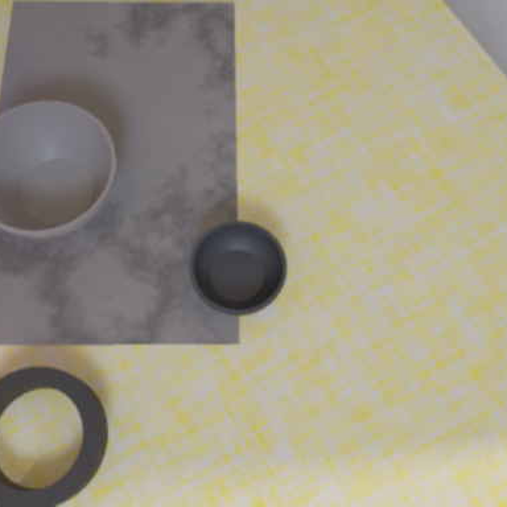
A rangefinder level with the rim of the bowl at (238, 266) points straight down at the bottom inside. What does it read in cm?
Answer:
2.5 cm.
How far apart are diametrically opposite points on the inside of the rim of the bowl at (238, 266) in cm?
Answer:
7.4 cm.
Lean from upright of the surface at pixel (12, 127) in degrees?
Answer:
19 deg.
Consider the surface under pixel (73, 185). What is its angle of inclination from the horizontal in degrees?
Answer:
0 deg.
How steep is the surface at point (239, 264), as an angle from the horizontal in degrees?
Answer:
0 deg.
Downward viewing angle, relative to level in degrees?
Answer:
71 deg.
